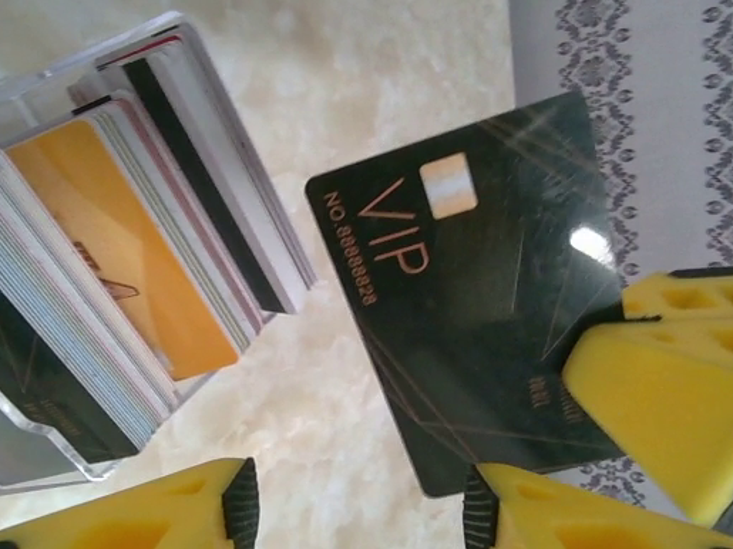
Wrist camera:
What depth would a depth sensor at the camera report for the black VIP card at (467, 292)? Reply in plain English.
The distance from the camera to the black VIP card at (467, 292) is 114 millimeters.
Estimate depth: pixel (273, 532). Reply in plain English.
Looking through the camera, pixel (273, 532) is about 287 millimeters away.
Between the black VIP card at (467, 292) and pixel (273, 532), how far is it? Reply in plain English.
In the real scene, pixel (273, 532) and the black VIP card at (467, 292) are separated by 227 millimeters, point to point.
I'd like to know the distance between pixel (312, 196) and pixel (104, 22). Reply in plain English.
The vector from pixel (312, 196) to pixel (104, 22) has a length of 161 millimeters.
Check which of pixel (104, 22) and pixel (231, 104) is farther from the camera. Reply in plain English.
Out of pixel (104, 22) and pixel (231, 104), the one further from the camera is pixel (104, 22).
